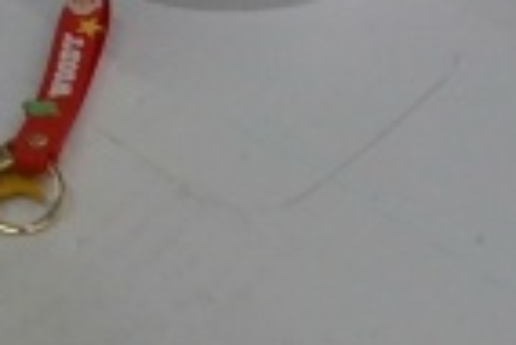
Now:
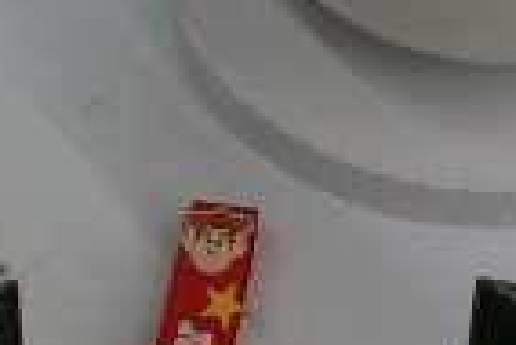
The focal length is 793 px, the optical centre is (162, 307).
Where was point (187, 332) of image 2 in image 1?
[68, 39]
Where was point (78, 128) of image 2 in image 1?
out of view
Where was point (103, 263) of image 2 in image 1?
[22, 33]
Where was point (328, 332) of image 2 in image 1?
[152, 55]
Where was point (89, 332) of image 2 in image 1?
[13, 60]
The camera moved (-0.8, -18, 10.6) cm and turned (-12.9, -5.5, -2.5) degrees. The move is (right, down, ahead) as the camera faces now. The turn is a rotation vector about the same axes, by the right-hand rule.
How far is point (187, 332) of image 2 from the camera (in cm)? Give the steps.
In image 1: (68, 39)
Lens distortion: small
With the camera's turn undone = (68, 39) rotated by (12.9, 5.5, 2.5) degrees = (156, -180)
Disparity in y = -180 - 332 = -512 px
Pixels from centre = -180 - 307 = -487 px
Depth = (focal length · move down - pixels from centre · move ahead) / disparity = (793 · (-18) - (-487) · 10.6) / (-512) = (-14274 - (-5162.2)) / (-512) = -9111.8 / (-512) = 17.8 cm
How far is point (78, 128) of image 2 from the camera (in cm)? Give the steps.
In image 1: out of view, so can't triangulate
Depth by eye ≈ 21.8 cm
